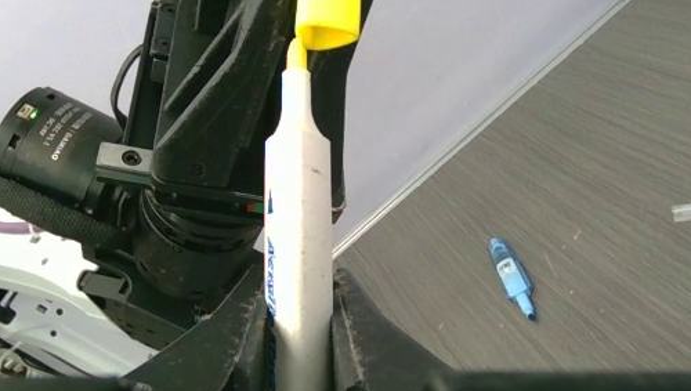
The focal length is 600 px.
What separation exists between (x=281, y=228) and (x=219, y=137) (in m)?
0.06

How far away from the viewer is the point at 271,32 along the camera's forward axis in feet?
0.44

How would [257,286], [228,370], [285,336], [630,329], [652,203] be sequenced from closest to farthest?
[228,370] → [285,336] → [257,286] → [630,329] → [652,203]

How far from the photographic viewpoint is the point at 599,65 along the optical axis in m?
0.76

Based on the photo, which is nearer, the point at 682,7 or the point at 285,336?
the point at 285,336

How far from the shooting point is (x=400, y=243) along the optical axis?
770mm

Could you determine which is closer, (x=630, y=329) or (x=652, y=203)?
(x=630, y=329)

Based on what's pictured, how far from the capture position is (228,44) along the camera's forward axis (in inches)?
6.22

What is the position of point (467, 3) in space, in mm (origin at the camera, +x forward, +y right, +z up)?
(839, 168, 265)

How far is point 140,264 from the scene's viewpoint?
0.28 metres

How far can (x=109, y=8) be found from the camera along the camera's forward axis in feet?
2.27

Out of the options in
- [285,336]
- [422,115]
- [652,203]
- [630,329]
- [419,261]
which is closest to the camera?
[285,336]

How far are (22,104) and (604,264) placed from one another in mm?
508

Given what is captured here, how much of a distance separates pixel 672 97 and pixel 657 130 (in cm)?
4.7

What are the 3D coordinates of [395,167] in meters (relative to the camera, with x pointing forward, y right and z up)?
(0.916, 0.075, 0.042)

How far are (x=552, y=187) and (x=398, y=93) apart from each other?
0.28 metres

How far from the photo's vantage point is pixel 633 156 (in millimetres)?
634

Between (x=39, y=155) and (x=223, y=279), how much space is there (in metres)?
0.10

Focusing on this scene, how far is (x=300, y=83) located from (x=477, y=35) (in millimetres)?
800

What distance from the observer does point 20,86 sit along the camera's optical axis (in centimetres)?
70.0

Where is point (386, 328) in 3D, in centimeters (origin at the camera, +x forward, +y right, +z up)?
(10.1, 0.7, -2.2)

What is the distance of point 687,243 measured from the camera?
535 millimetres

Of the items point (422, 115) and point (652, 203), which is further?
point (422, 115)
